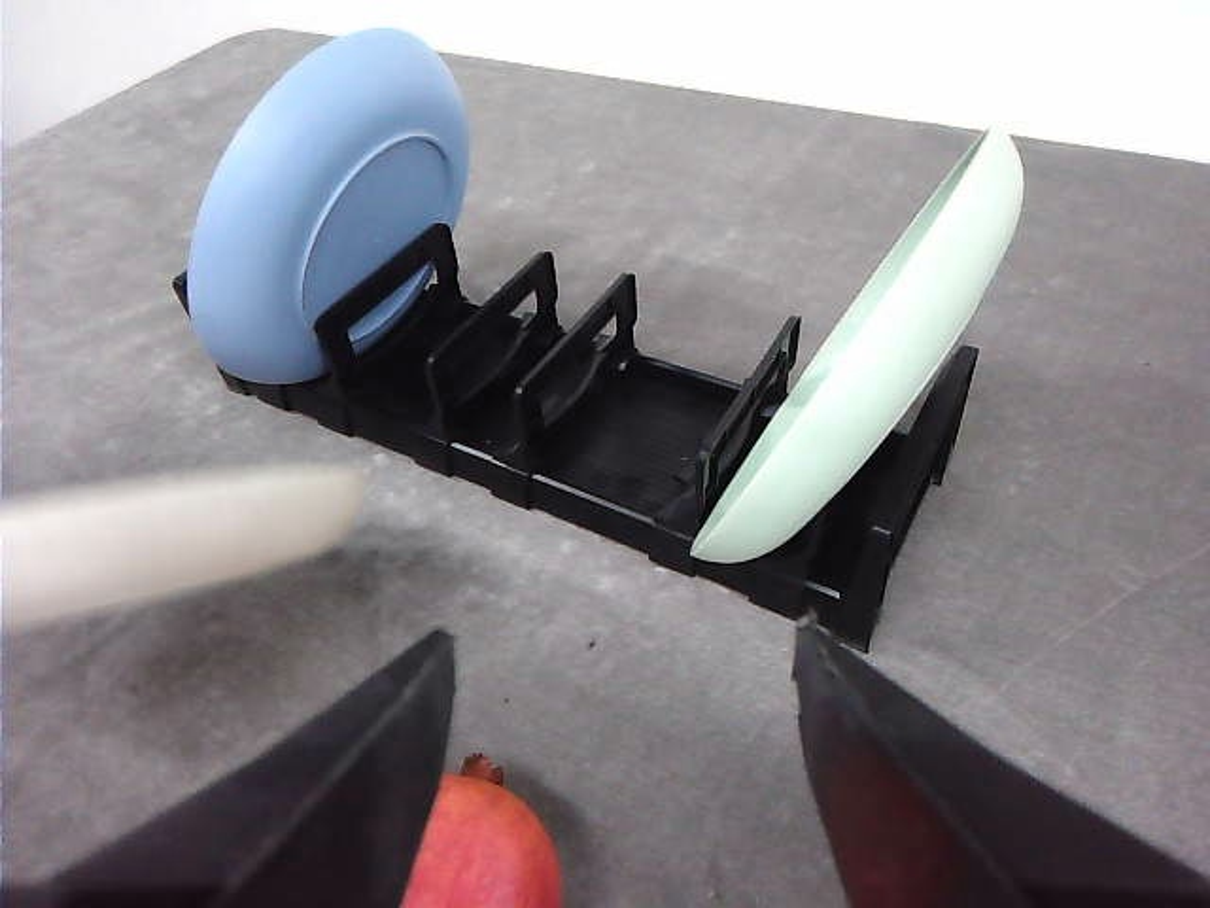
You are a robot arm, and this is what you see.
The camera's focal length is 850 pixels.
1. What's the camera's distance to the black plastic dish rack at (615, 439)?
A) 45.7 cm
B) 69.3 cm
A
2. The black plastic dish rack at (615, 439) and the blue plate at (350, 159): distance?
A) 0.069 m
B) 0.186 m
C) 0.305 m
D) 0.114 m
B
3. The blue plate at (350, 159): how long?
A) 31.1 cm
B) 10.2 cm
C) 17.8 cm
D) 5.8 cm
C
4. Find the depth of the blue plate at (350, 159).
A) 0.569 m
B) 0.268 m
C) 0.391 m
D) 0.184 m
C
